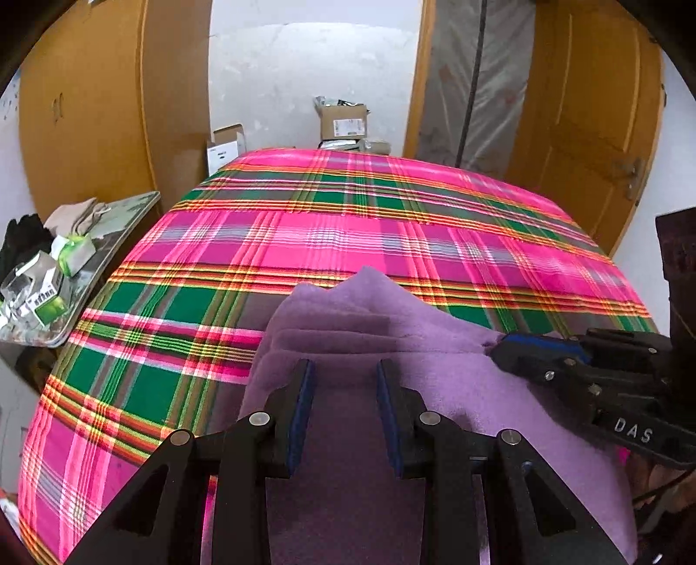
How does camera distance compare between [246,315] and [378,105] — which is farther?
[378,105]

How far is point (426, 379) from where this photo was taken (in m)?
0.122

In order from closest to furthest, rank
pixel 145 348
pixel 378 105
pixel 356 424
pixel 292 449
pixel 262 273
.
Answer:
pixel 292 449
pixel 356 424
pixel 145 348
pixel 262 273
pixel 378 105

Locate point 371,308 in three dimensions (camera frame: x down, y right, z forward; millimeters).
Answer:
(6, 15, 165)

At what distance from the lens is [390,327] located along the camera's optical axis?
0.483ft

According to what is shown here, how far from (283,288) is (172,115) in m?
0.973

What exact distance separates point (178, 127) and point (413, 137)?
104.9cm

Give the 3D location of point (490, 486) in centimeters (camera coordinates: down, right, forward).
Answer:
(5.5, 4.3, 5.6)

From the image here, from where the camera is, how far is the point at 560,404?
0.117 metres

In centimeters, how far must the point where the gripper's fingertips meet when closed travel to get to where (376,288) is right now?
6.5

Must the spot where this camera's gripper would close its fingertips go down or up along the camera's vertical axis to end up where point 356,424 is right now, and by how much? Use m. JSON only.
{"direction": "down", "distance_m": 0.019}

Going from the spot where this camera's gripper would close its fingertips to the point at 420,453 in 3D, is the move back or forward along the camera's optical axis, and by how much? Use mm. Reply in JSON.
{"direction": "back", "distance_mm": 66}

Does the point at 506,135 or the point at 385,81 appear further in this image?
the point at 506,135

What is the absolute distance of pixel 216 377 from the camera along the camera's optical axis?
0.145 meters

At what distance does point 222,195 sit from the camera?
12.51 inches

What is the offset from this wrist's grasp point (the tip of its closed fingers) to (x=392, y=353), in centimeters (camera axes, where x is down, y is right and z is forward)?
(-0.8, 2.3, 0.0)

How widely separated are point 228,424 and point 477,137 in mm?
1854

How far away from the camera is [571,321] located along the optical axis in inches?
8.00

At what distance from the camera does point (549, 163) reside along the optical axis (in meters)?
1.008

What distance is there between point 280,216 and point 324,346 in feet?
0.649

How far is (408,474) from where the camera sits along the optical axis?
0.062 meters

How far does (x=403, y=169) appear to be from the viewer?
1.488 feet

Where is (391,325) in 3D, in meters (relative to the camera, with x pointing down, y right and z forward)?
(0.015, 0.025, 0.148)

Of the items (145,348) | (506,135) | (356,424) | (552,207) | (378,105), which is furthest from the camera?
(506,135)

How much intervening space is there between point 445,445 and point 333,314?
0.100 m

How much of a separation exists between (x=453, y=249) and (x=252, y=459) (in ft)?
0.872
